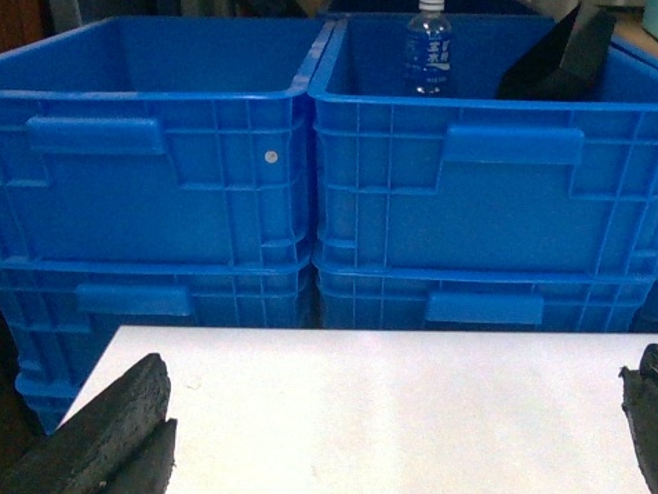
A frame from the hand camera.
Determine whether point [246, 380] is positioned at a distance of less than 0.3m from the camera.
no
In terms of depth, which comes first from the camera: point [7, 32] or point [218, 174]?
point [218, 174]
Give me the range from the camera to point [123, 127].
0.427m
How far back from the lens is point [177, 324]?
0.534m
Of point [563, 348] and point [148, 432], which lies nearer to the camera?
point [148, 432]
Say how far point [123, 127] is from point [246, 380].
0.219m
